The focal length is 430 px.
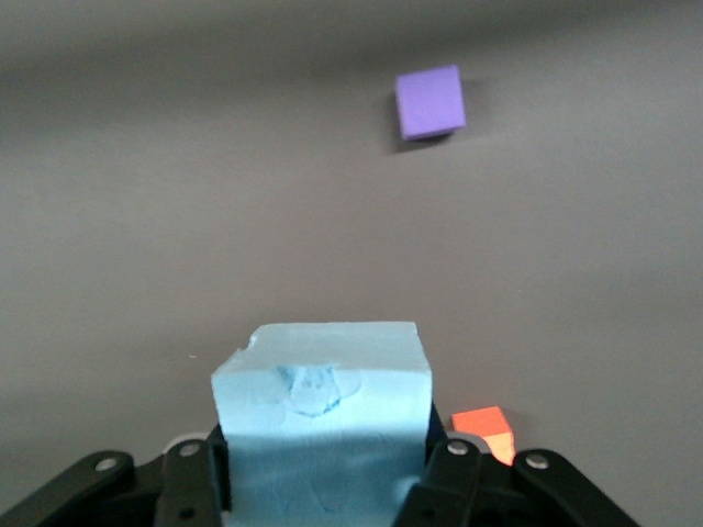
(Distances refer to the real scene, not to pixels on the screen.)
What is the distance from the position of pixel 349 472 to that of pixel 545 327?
46.1 cm

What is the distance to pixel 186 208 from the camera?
52.8 centimetres

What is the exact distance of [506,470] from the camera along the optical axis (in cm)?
11.1

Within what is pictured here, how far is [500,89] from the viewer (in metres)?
0.48

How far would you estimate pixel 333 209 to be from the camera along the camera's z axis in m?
0.52

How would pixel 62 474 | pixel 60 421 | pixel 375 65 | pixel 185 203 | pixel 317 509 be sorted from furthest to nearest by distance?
1. pixel 60 421
2. pixel 185 203
3. pixel 375 65
4. pixel 317 509
5. pixel 62 474

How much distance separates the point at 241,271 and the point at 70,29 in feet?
1.14

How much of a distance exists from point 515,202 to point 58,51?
573mm

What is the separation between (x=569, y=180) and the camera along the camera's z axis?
497 mm

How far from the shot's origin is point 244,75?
1.624 ft

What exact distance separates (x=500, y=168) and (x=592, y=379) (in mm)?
295

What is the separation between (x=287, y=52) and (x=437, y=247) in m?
0.29

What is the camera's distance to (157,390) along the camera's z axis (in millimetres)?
577

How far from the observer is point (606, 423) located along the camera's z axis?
21.62 inches

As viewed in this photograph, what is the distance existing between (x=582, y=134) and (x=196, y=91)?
455mm

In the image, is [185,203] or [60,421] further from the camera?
[60,421]

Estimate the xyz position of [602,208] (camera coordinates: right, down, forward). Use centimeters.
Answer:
(29.4, -6.8, 50.0)

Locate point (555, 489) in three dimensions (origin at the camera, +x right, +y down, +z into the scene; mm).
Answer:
(46, 51, 96)

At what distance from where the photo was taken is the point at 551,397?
1.794ft

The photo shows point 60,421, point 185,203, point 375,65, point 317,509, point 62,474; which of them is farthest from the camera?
point 60,421

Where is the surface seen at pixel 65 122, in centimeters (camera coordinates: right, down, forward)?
(-35.4, -17.5, 51.6)

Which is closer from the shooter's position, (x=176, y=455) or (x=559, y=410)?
(x=176, y=455)

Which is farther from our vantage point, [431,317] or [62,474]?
[431,317]
